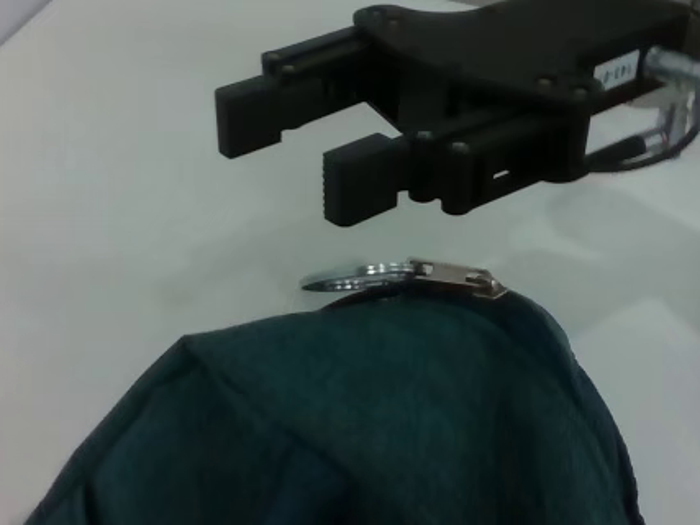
Please report the distance between the lens and the point at (x=138, y=215). Answer in a sentence.
Answer:
Looking through the camera, the point at (x=138, y=215) is about 20.8 inches away.
Please tell me the depth of the point at (x=269, y=296) as seen from the camera. Answer in a sentence.
Answer:
The camera's distance to the point at (x=269, y=296) comes out to 19.5 inches.
Report the depth value at the point at (x=299, y=260). Answer in a sentence.
Answer:
The z-distance from the camera to the point at (x=299, y=260) is 20.4 inches.
Give me the depth of the point at (x=658, y=194). Answer in a sentence.
Answer:
The distance between the lens and the point at (x=658, y=194) is 23.1 inches.
I want to know how far the point at (x=48, y=196) is from the point at (x=299, y=260). Answer in a sentence.
Answer:
The estimated distance from the point at (x=299, y=260) to the point at (x=48, y=196) is 5.5 inches.
How far back from the lens is the point at (x=599, y=294)? Answer in a sentence.
Answer:
In this image, the depth of the point at (x=599, y=294) is roughly 20.4 inches.
Is the separation between the point at (x=277, y=204) and the camera under 30 inches?
Answer:
Yes
Tell me the distance from the viewpoint to the point at (x=48, y=196). Answer in a sentence.
Answer:
The depth of the point at (x=48, y=196) is 20.9 inches.
